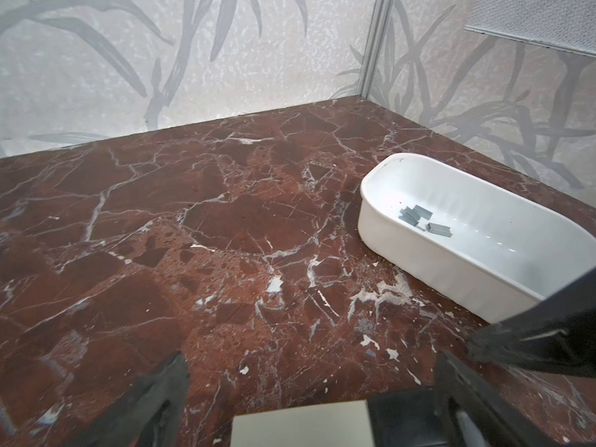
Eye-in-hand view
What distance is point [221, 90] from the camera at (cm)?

Roughly 53.1 centimeters.

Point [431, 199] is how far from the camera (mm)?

Roughly 357 millimeters.

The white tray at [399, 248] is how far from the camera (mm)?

Roughly 259 millimeters.

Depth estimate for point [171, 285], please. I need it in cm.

Roughly 24.7 centimeters.

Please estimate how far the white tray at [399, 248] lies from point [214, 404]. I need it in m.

Roughly 0.208 meters.

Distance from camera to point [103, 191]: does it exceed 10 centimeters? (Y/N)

Y.

